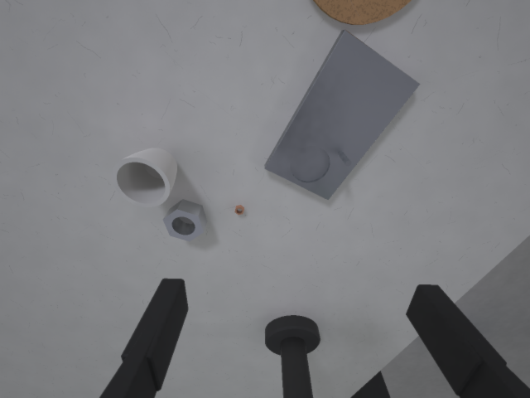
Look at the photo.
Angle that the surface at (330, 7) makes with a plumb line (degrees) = 90
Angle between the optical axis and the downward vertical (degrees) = 32
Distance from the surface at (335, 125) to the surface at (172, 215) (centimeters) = 18
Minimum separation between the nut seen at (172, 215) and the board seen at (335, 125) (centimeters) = 8
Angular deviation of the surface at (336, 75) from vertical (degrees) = 90
